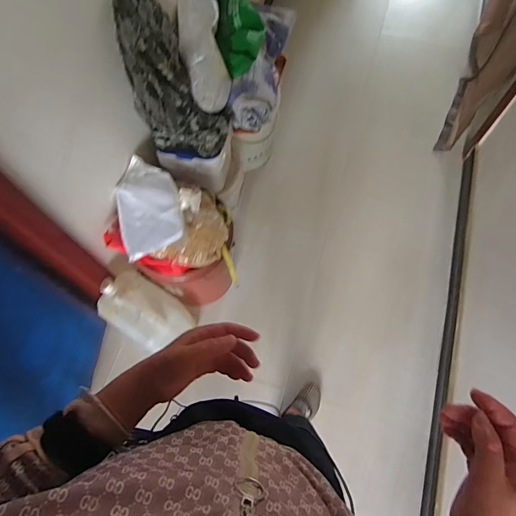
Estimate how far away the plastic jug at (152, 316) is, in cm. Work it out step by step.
Opposite edges: (103, 281), (178, 336)
Real size ~ 27.5 cm
Apparent size = sqrt((178 - 103)**2 + (336 - 281)**2) = 93 px
Focal length ~ 380 px
Distance from the camera = focal length * real size / apparent size = 380 * 27.5 / 93 = 112.4 cm
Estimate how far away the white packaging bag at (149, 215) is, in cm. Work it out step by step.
Opposite edges: (135, 155), (153, 253)
Real size ~ 27.6 cm
Apparent size = sqrt((153 - 135)**2 + (253 - 155)**2) = 100 px
Distance from the camera = focal length * real size / apparent size = 380 * 27.6 / 100 = 104.9 cm
